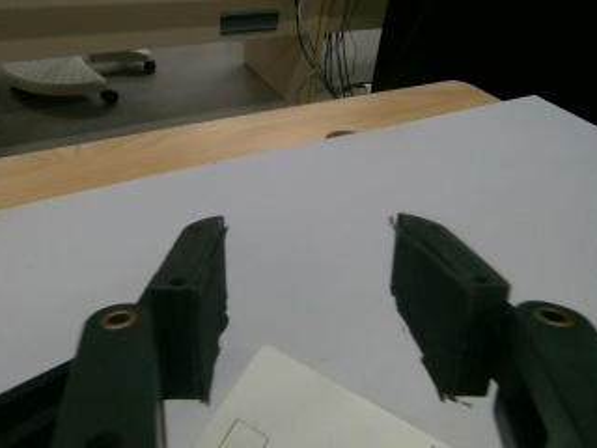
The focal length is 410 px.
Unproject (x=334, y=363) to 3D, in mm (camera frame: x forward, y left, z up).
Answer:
(203, -18, -69)

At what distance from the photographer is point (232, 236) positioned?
0.847 feet

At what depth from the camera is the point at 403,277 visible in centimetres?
9.5

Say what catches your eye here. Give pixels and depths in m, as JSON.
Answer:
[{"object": "strip", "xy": [312, 411], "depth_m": 0.158}]

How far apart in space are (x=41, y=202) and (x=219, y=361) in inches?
6.61

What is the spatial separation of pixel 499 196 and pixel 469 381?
287 millimetres

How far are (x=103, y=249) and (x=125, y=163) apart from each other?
4.84 inches

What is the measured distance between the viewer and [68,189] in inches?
11.80

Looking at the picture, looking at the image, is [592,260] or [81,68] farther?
[81,68]

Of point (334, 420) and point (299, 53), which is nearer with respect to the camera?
point (334, 420)

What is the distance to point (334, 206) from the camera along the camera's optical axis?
0.963 feet

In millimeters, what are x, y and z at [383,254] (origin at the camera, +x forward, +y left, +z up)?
(263, -54, -20)

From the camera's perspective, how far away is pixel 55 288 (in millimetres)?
211

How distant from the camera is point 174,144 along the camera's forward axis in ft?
1.20

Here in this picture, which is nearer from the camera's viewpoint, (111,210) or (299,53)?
(111,210)

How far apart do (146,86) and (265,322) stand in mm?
1851

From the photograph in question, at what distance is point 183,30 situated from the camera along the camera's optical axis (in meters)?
1.30

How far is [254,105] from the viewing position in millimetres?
1771
